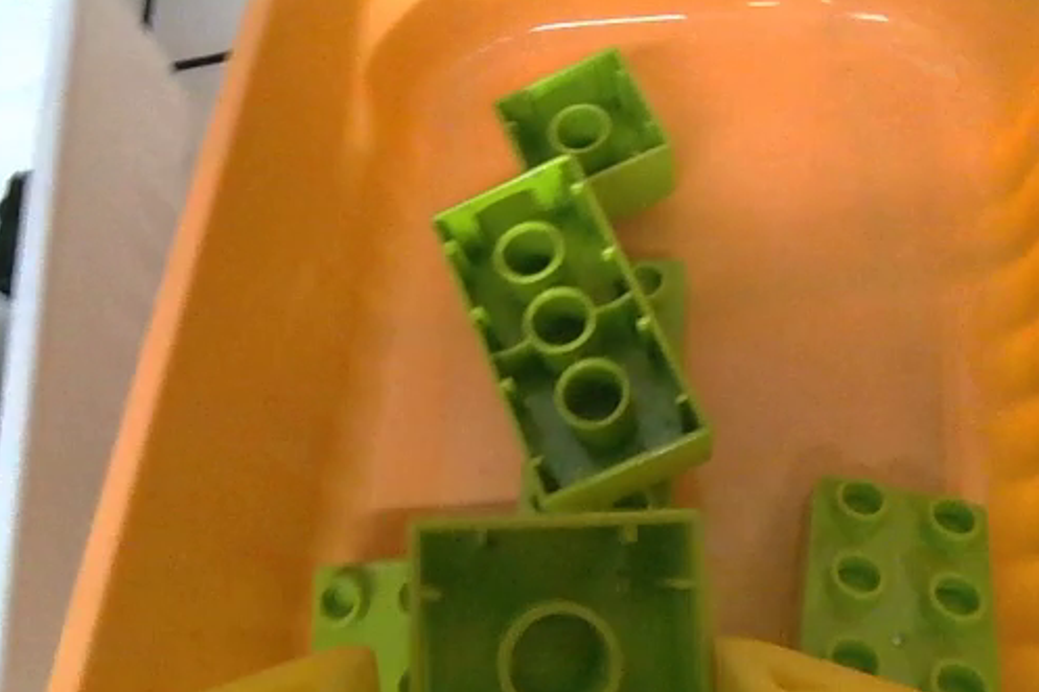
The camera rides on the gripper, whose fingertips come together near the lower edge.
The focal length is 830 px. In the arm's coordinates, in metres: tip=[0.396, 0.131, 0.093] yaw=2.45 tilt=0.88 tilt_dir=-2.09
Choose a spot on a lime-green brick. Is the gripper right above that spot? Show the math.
Lime-green brick: at (563, 690)
Where the gripper would land: (538, 687)
Gap right in the picture ≈ 0.003 m
Gap up in the picture ≈ -0.001 m
Picture right, in the arm's axes = (cos(yaw), sin(yaw)) = (cos(2.45), sin(2.45)) = (-0.770, 0.638)
Picture up, in the arm's axes = (-sin(yaw), cos(yaw)) = (-0.638, -0.770)
Move = gap right × picture right + gap up × picture up = 0.003 × (-0.770, 0.638) + (-0.001) × (-0.638, -0.770) = (-0.002, 0.003) m
New position = tip + move = (0.396, 0.131) + (-0.002, 0.003) = (0.394, 0.134) m
Length of the move = √((-0.002)² + 0.003²) = 0.004 m
Lined up (within 0.02 m)? 0.004 < 0.02, so yes
